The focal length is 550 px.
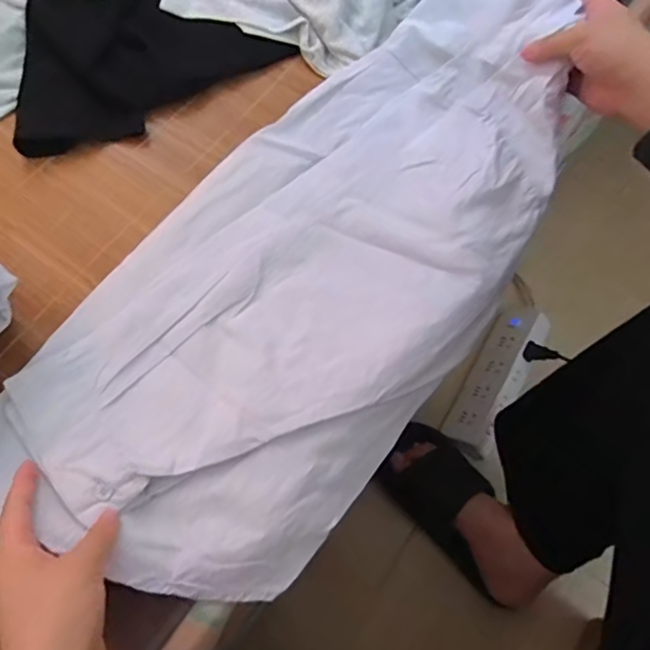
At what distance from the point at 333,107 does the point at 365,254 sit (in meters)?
0.152

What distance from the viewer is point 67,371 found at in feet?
1.322

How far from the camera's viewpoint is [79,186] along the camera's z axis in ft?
1.585

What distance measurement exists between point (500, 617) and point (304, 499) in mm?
461

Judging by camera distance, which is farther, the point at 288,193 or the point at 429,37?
the point at 429,37

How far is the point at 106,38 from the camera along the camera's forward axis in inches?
20.24

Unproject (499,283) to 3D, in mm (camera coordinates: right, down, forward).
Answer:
(144, -35, 473)

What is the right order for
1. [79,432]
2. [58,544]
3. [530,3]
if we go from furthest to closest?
[530,3], [79,432], [58,544]

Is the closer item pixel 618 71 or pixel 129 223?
pixel 618 71

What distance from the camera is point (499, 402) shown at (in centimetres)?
74.8

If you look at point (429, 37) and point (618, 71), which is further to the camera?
point (429, 37)

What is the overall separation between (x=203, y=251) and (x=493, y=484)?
485 mm

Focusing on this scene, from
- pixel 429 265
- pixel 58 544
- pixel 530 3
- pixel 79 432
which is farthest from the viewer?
pixel 530 3

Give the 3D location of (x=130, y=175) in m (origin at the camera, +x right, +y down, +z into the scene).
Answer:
(-0.179, -0.137, 0.492)

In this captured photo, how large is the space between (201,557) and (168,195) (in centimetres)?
30.4

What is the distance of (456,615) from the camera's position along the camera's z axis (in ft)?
2.375

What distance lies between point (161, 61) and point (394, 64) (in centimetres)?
22.8

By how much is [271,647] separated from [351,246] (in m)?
0.518

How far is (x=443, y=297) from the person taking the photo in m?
0.449

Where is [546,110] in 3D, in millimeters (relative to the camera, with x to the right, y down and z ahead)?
(190, -186, 491)

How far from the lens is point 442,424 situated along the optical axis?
2.463 feet

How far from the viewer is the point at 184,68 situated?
0.537 m

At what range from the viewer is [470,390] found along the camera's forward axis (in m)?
0.760
